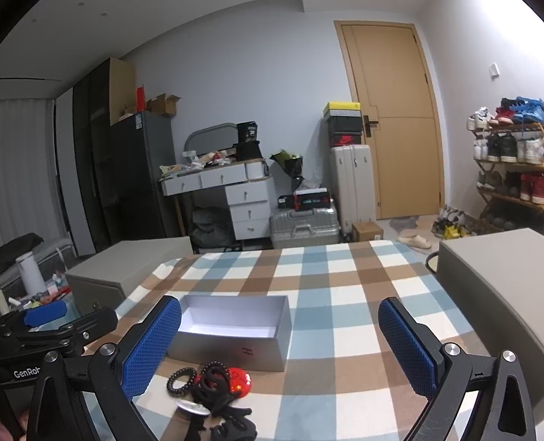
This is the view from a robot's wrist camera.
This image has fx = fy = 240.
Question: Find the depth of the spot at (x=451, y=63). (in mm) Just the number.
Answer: 1317

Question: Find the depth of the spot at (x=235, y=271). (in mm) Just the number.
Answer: 598

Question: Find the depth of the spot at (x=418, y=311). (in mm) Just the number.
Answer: 314

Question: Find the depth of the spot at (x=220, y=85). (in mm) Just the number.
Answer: 2081

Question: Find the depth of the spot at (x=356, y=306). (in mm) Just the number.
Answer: 370

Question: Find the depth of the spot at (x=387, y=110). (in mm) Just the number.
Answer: 1906

